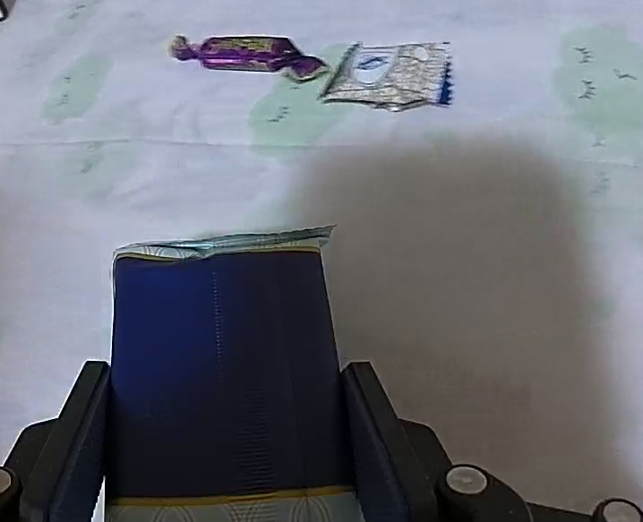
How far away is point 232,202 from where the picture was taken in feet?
0.63

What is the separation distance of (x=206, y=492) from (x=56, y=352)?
0.336ft

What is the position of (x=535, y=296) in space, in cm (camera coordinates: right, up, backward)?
(5.8, -1.0, -14.1)

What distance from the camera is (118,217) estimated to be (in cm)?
20.4

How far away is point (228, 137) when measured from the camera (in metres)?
0.22

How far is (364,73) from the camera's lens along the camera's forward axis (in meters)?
0.20

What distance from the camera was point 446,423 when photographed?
0.13 metres

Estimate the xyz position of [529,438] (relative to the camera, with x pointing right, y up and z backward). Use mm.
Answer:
(51, -42, -120)

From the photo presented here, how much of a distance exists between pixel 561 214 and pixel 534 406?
60mm

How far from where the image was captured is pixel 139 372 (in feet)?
0.35

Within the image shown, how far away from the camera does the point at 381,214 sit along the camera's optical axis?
172 mm

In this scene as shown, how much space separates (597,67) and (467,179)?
80 mm

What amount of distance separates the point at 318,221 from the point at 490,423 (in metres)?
0.09

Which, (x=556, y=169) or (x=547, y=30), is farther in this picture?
(x=547, y=30)

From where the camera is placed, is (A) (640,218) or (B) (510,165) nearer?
(A) (640,218)

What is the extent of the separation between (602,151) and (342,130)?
0.10 meters

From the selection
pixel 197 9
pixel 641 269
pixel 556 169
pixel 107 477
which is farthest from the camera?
pixel 197 9

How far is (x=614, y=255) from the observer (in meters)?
0.14

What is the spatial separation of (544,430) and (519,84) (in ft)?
0.42

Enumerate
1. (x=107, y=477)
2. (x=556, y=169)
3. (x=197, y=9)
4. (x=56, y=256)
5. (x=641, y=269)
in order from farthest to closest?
(x=197, y=9) → (x=56, y=256) → (x=556, y=169) → (x=641, y=269) → (x=107, y=477)

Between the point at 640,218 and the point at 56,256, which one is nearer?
the point at 640,218

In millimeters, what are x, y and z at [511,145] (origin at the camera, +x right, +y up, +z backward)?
(65, 38, -175)

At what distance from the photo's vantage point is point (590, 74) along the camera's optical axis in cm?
18.5
